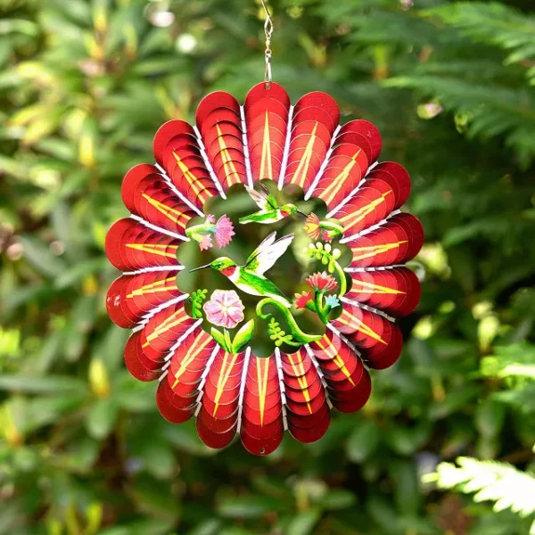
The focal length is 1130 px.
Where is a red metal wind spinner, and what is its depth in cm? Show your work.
Position in the image: (347, 221)
Edge pixels: (242, 443), (285, 93)
Size in pixels = √((285 − 242)² + (443 − 93)²) = 353 px
Real size ≈ 28.9 cm
Depth = focal length × real size / size in pixels = 1130 × 28.9 / 353 = 92.5 cm
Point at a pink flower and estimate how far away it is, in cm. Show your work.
Position in the image: (225, 308)
Edge pixels: (209, 299), (242, 320)
Size in pixels = √((242 − 209)² + (320 − 299)²) = 39 px
Real size ≈ 3.2 cm
Depth = focal length × real size / size in pixels = 1130 × 3.2 / 39 = 92.7 cm
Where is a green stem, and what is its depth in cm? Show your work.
Position in the image: (288, 318)
Edge pixels: (260, 300), (314, 341)
Size in pixels = √((314 − 260)² + (341 − 300)²) = 68 px
Real size ≈ 5.5 cm
Depth = focal length × real size / size in pixels = 1130 × 5.5 / 68 = 91.4 cm
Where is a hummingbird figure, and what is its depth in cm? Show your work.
Position in the image: (255, 268)
Edge pixels: (192, 270), (291, 242)
Size in pixels = √((291 − 192)² + (270 − 242)²) = 103 px
Real size ≈ 8.4 cm
Depth = focal length × real size / size in pixels = 1130 × 8.4 / 103 = 92.2 cm
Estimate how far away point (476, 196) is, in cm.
114.0
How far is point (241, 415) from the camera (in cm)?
93.2
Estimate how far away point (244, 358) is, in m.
0.933
